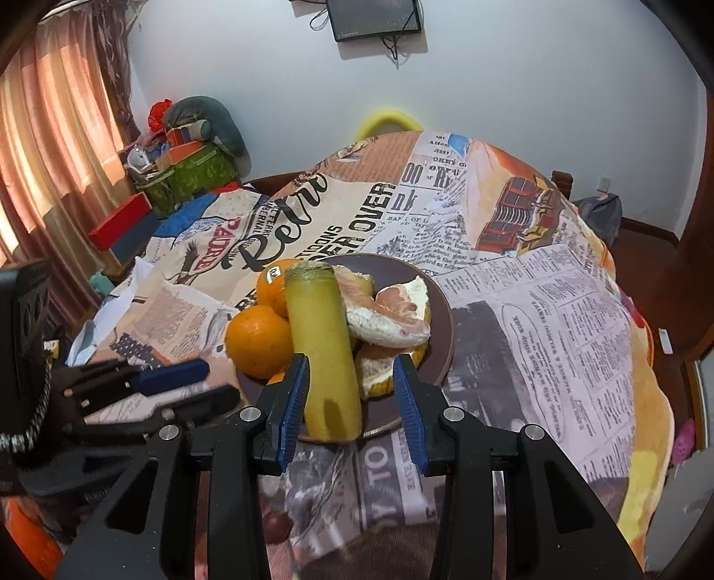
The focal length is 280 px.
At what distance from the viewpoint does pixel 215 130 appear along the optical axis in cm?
124.7

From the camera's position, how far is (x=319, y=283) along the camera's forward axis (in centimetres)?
16.6

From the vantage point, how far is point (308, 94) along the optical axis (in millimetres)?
1139

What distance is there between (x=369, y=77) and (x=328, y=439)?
56.11 inches

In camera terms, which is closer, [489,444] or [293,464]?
[489,444]

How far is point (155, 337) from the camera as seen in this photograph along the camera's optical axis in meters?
0.272

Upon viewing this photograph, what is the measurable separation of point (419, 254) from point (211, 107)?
5.123 feet

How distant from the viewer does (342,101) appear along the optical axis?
1140 mm

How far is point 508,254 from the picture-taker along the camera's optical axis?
281 millimetres

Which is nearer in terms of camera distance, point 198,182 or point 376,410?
point 376,410

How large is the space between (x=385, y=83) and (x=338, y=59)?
0.875 feet

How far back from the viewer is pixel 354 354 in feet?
0.706

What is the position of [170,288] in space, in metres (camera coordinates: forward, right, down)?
(0.360, -0.273, -0.012)

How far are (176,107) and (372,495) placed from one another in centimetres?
190.4

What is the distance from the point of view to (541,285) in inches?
9.41

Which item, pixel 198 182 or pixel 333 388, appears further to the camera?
pixel 198 182

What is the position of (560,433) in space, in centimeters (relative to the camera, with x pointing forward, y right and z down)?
(14.4, 16.2, 10.5)

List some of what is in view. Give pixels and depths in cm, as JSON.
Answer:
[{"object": "newspaper-print cloth", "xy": [557, 312], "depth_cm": 20.7}, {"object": "dark round plate", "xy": [440, 307], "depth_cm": 22.4}]
